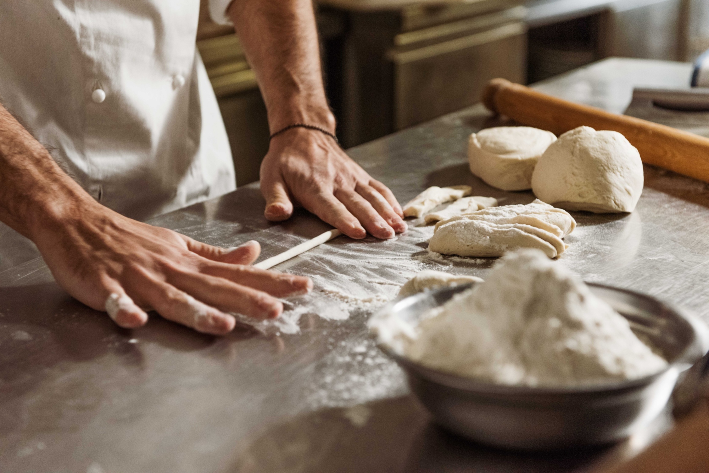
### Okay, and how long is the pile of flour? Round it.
18 cm

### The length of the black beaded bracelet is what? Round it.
7 cm

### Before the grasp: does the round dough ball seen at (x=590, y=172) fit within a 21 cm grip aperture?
Yes

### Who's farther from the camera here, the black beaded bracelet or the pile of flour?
The black beaded bracelet

